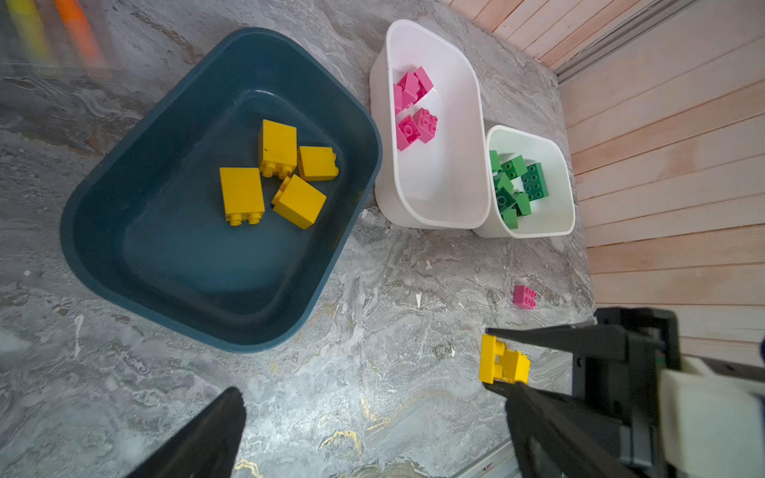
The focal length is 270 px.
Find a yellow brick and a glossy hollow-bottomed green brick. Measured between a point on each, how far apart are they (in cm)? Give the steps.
Yellow brick: pixel (299, 200), depth ≈ 26.3 cm
Glossy hollow-bottomed green brick: pixel (535, 185), depth ≈ 51.6 cm
Gap across the image ≈ 39.1 cm
Depth gap = 51.6 - 26.3 = 25.3 cm
Straight-line distance = √(gap across the image² + depth gap²) = √(39.1² + 25.3²) = 46.6 cm
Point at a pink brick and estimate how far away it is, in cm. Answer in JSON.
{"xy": [426, 122], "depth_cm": 38.4}
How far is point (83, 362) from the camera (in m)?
0.198
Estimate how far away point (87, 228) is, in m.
0.172
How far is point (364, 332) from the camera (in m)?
0.319
